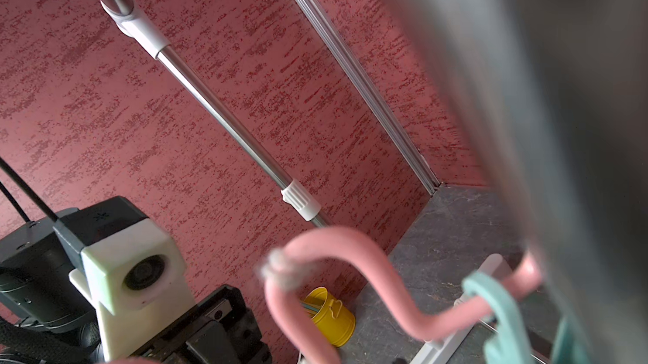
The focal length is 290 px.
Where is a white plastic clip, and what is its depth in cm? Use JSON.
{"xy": [296, 196], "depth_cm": 37.5}
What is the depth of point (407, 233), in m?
0.873
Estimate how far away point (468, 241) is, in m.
0.695
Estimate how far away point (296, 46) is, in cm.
74.7
